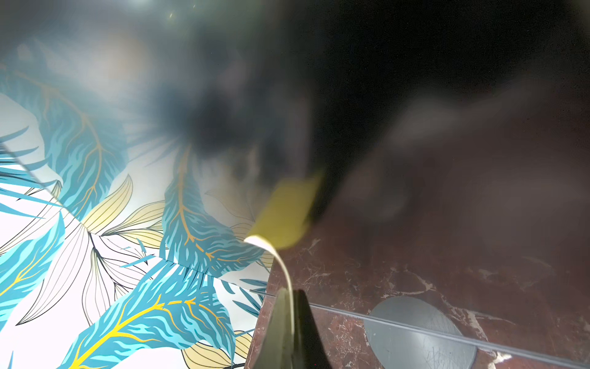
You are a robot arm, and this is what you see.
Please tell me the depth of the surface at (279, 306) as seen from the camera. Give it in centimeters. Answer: 8.1 cm
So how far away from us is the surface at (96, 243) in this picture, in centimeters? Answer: 58.1 cm
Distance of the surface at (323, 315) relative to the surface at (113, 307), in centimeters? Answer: 57.2 cm
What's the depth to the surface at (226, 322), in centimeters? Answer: 73.1 cm
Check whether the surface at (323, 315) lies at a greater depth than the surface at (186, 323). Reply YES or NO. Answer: NO
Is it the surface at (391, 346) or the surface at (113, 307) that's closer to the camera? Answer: the surface at (391, 346)
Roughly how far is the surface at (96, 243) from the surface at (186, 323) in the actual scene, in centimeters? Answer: 34.6 cm
